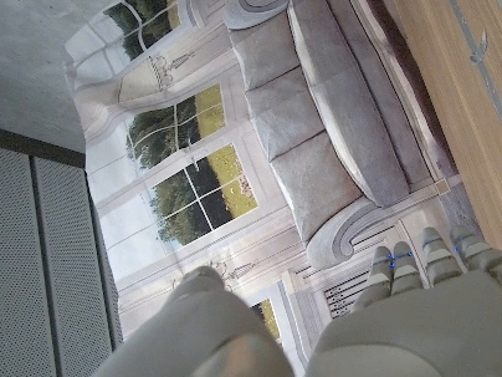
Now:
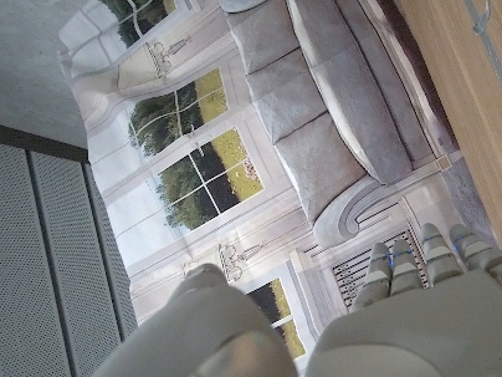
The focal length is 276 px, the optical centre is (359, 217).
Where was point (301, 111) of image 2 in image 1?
[298, 129]
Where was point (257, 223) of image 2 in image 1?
[250, 241]
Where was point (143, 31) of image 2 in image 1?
[147, 45]
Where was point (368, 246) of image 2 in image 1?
[362, 270]
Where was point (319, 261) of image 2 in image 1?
[312, 283]
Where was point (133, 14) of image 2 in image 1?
[139, 28]
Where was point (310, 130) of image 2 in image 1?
[306, 148]
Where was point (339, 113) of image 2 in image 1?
[337, 133]
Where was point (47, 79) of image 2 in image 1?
[54, 87]
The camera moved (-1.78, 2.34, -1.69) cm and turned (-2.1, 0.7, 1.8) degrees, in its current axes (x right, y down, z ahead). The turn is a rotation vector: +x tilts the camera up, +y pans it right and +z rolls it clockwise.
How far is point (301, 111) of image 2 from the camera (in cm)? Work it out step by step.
Same point in image 1: (298, 129)
Lens distortion: small, but non-square pixels can throw off triangulation
Estimated depth: about 64.6 cm
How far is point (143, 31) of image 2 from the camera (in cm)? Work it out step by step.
Same point in image 1: (147, 45)
Lens distortion: small, but non-square pixels can throw off triangulation
Estimated depth: about 79.3 cm
